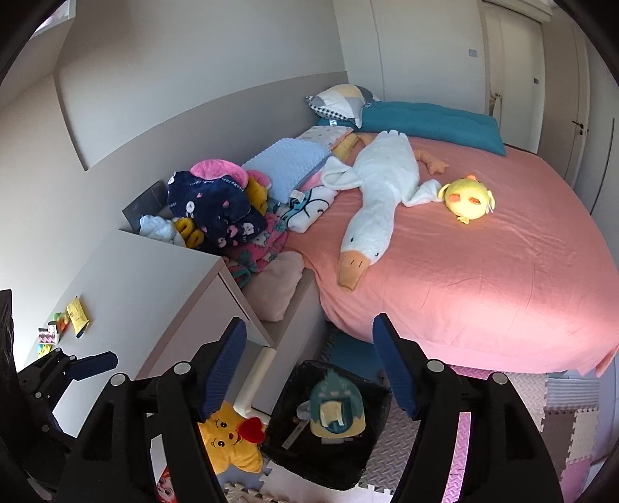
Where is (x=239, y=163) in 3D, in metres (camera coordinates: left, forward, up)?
(0.320, 0.997, 0.448)

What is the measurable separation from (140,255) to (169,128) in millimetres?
512

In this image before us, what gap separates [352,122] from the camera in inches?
56.14

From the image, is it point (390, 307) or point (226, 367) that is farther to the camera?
point (390, 307)

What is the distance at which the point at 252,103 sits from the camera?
96.7 centimetres

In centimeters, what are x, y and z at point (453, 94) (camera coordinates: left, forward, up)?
(-154.9, 171.0, 176.9)

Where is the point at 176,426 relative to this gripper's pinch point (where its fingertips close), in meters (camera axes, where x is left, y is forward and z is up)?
(0.039, -0.082, -0.011)

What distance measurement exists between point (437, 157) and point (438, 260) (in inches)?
31.07

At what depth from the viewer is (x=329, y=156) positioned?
39.18 inches

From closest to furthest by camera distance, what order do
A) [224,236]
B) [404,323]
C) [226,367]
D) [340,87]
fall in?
[226,367] < [224,236] < [404,323] < [340,87]

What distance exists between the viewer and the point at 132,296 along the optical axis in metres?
0.335

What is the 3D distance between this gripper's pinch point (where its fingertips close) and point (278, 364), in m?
0.567

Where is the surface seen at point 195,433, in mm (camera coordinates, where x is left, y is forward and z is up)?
(32, 48, -49)

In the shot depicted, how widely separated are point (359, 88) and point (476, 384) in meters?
2.026

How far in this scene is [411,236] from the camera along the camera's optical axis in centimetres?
71.5

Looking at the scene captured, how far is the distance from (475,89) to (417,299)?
257.0 centimetres

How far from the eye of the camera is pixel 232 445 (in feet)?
2.137

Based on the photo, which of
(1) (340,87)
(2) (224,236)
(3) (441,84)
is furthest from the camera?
(3) (441,84)

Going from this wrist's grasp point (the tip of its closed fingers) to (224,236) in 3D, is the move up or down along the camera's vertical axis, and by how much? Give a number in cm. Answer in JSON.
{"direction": "up", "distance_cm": 9.9}

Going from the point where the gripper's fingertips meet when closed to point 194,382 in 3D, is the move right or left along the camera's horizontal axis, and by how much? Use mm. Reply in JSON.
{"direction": "left", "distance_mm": 43}

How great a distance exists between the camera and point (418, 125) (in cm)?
129.8

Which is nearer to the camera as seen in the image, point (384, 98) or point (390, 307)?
point (390, 307)

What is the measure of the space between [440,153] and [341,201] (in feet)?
2.625

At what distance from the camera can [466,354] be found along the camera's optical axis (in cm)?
69.2

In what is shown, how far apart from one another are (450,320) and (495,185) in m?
0.771

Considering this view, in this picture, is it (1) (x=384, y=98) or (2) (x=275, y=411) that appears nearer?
(2) (x=275, y=411)

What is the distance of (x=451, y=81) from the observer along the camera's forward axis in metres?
1.607
